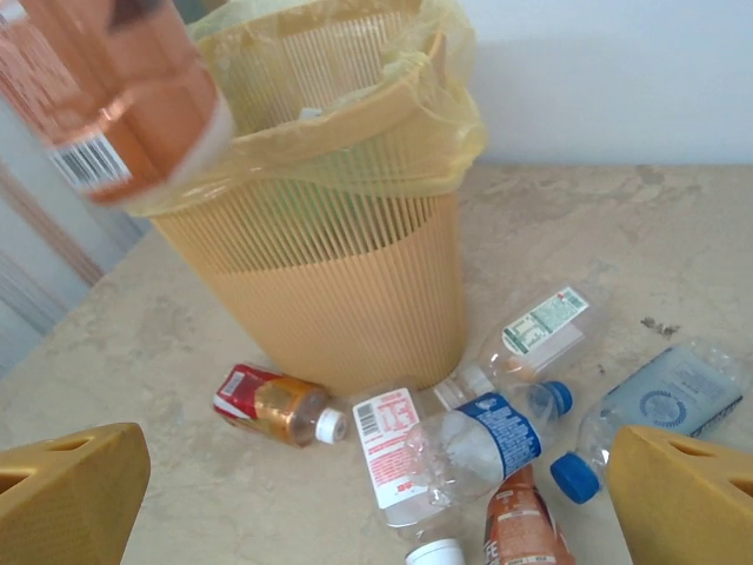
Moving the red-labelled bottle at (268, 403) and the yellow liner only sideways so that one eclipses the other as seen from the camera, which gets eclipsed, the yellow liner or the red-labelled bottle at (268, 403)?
The red-labelled bottle.

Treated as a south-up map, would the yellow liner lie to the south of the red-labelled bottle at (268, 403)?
Yes.

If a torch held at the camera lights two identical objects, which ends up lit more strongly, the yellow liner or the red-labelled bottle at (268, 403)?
The yellow liner.

